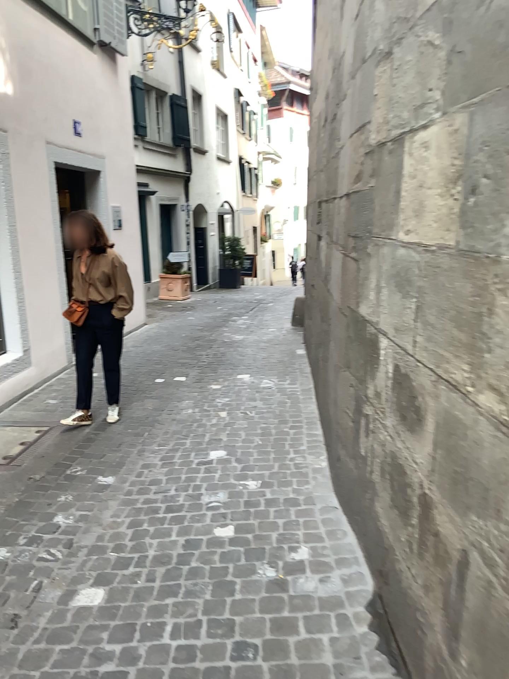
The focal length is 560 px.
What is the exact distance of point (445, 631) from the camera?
1.54 meters

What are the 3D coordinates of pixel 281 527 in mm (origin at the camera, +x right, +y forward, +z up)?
(135, 2752, -956)

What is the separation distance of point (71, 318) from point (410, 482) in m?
3.05

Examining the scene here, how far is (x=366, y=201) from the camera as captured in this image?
2.50m

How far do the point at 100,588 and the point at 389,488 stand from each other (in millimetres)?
1281

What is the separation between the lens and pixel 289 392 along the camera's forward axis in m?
4.94

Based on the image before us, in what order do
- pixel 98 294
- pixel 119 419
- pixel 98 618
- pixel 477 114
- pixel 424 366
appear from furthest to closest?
pixel 119 419, pixel 98 294, pixel 98 618, pixel 424 366, pixel 477 114

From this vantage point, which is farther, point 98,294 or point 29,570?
point 98,294

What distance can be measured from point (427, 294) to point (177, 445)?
257cm

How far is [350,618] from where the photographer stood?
2094mm

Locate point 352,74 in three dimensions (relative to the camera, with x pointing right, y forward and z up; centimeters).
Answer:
(47, 265, 121)

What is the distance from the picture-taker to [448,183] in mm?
1528

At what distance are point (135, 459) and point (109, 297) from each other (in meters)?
1.20

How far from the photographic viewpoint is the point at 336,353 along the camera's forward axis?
2875mm

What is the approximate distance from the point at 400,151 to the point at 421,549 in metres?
1.29

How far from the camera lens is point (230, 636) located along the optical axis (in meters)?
2.05

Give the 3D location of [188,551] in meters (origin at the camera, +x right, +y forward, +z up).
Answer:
(-0.30, 2.60, -1.01)

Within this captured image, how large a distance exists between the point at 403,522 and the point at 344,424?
829 mm

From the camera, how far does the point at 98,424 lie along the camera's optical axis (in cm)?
420

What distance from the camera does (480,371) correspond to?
1347mm

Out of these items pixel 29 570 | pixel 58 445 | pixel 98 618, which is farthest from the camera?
pixel 58 445

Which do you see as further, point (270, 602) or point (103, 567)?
point (103, 567)

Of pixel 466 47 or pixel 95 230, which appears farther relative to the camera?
pixel 95 230
